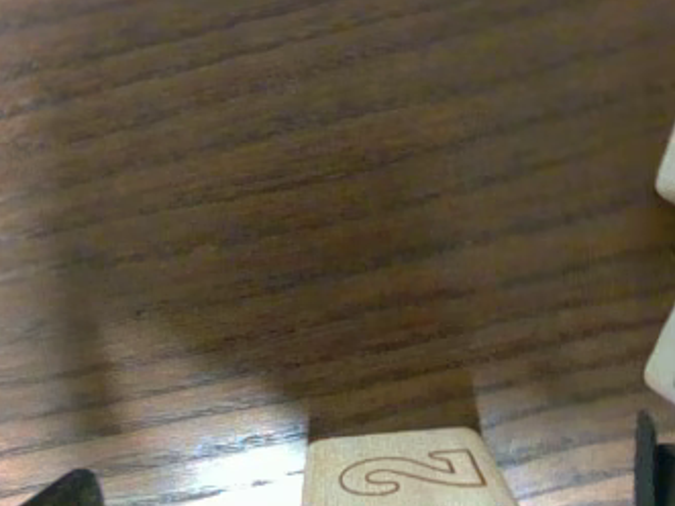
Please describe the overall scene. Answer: The camera looks down on a dark brown surface with visible wood grain, with shadows and a bright reflection near the bottom. A pale block bearing an outlined figure is partly visible at the bottom edge, and portions of other pale objects appear at the right edge. Dark parts, likely the gripper's tips, show in the lower corners.
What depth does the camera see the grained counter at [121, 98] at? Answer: 4.2 inches
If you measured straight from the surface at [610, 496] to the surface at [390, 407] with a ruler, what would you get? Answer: 1.7 inches
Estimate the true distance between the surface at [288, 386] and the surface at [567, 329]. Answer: 1.9 inches
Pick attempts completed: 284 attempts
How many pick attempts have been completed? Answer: 284 attempts
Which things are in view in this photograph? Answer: A dark wood-grained surface, a pale block marked with an outlined figure, parts of other pale objects at the right edge, and dark gripper parts in the lower corners are in view.
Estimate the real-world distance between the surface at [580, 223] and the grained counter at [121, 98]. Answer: 3.0 inches
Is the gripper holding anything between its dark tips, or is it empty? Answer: It does not appear to be holding anything.
